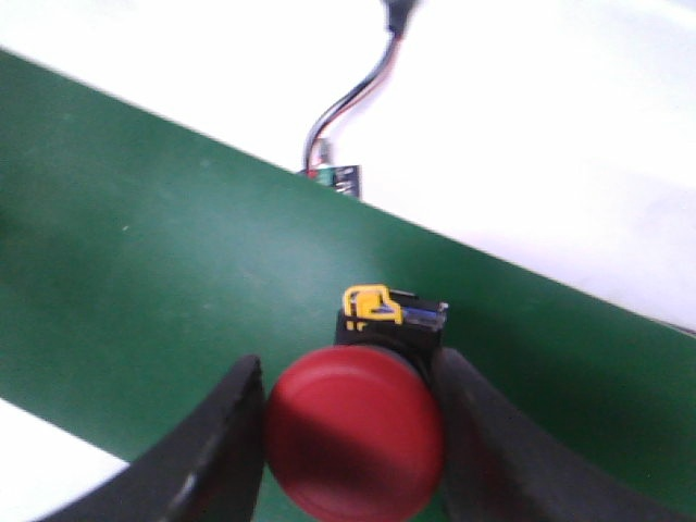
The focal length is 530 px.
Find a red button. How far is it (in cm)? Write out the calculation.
Location: (353, 423)
Edge pixels: (265, 433), (442, 433)
Span in pixels = 442 - 265 = 177 px
Actual span ≈ 3.3 cm
Distance = focal length * actual span / span in pixels = 530 * 3.3 / 177 = 9.9 cm
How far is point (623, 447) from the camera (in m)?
0.217
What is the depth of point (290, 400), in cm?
10.1
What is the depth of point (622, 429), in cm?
21.7
